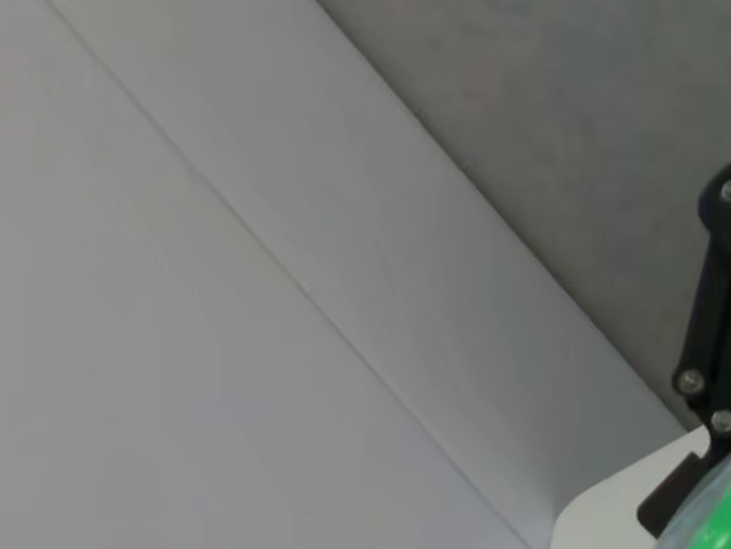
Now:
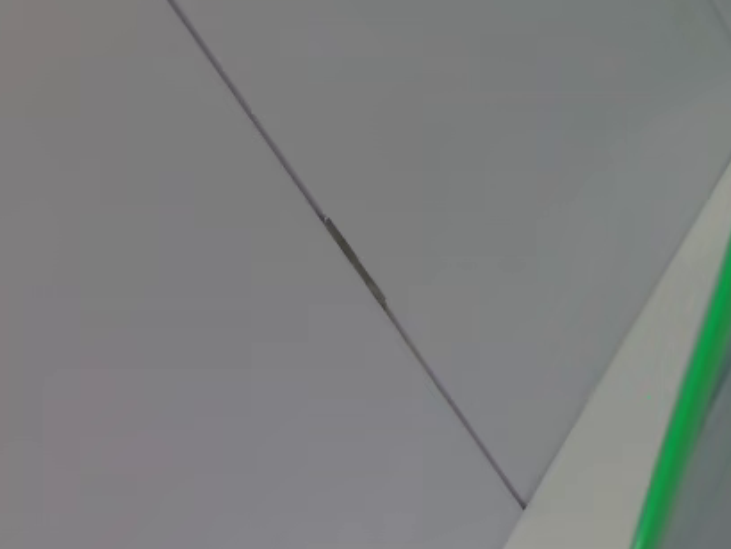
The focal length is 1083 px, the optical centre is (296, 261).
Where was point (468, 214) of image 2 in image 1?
out of view
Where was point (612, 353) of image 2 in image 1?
out of view
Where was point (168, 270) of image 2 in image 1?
out of view
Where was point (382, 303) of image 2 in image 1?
out of view
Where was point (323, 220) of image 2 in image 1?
out of view
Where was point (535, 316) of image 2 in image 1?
out of view
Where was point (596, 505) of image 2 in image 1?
out of view
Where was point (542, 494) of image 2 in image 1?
out of view
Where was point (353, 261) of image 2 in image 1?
out of view
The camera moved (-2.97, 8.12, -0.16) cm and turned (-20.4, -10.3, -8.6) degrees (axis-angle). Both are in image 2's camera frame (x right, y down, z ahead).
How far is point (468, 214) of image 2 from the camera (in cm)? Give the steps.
Same point in image 1: out of view, so can't triangulate
Depth ≈ 56.2 cm
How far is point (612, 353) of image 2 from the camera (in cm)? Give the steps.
Same point in image 1: out of view, so can't triangulate
Depth ≈ 62.2 cm
